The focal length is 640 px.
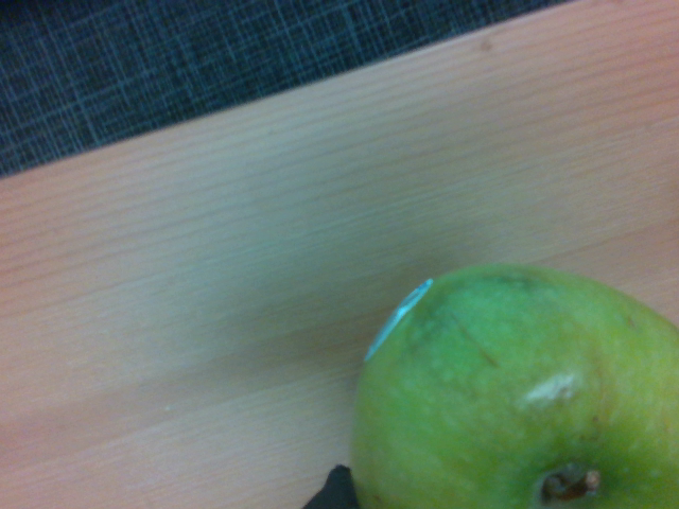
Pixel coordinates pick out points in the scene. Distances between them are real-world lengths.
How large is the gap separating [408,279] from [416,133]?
37mm

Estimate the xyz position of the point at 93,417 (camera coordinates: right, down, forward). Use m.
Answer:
(-0.063, 0.043, 0.164)

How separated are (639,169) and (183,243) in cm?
11.7

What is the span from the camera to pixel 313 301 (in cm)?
16.5

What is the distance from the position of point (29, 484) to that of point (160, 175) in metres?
0.085

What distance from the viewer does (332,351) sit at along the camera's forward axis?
165mm

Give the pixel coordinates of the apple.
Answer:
(520, 392)

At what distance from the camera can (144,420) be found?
0.540 feet

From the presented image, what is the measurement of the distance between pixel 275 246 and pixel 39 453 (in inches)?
3.12

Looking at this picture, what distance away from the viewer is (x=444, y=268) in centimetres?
16.5

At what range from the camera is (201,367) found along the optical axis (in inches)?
6.47

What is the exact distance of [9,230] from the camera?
0.161m

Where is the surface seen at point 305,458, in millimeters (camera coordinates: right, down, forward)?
(-9, 54, 166)

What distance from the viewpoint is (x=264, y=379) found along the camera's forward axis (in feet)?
0.541

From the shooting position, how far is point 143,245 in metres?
0.162
